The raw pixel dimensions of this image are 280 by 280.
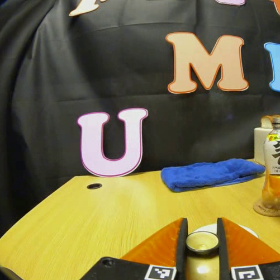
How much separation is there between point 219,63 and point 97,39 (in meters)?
0.611

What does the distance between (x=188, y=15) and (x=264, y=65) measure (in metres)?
0.485

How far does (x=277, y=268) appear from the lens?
0.046 m

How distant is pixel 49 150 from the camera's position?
2.582ft

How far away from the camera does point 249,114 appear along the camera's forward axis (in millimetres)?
708

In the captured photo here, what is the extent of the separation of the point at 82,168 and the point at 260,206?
2.471 ft

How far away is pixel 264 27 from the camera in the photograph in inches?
24.01

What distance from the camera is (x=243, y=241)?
0.092m

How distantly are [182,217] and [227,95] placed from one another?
0.625 m

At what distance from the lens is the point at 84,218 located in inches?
14.88

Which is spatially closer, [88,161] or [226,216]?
[226,216]

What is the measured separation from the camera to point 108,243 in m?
0.272

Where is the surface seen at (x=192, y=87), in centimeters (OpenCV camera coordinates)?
(21.0, -25.2, 70.4)

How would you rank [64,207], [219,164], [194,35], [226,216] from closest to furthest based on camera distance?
1. [226,216]
2. [64,207]
3. [219,164]
4. [194,35]

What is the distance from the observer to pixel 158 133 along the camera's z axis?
78.2cm

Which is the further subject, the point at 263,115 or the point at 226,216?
the point at 263,115

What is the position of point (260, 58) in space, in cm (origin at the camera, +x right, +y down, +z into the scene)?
(55.4, -48.0, 64.9)

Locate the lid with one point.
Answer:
[202, 243]
